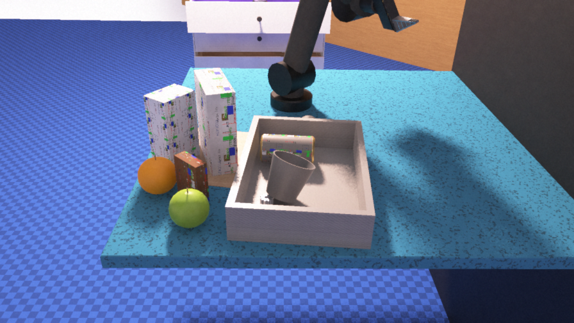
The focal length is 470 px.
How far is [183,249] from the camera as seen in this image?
83.6 centimetres

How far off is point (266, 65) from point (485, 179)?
1.842m

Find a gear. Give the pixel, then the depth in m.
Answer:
(266, 199), 0.938 m

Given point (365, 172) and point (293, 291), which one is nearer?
point (365, 172)

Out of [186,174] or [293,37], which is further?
[293,37]

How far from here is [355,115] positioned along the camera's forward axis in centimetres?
134.4

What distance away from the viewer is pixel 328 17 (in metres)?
2.445

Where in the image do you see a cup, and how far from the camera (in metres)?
(287, 175), 0.906 metres

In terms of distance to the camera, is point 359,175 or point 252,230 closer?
point 252,230

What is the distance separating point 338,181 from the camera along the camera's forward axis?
1.034m

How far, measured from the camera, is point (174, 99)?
100.5cm

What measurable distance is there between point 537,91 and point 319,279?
1.077 meters

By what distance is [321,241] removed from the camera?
84.5 centimetres

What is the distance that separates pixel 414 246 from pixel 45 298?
148.4cm

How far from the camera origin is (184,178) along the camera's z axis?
947mm

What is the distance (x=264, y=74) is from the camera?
1615 millimetres

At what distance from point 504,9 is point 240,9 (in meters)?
1.425

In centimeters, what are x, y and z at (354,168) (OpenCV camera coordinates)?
(15.5, 1.7, 108.0)

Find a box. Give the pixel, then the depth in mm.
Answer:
(216, 120), 983 mm

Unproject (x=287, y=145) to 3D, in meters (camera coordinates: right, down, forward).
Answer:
(0.002, -0.037, 1.053)
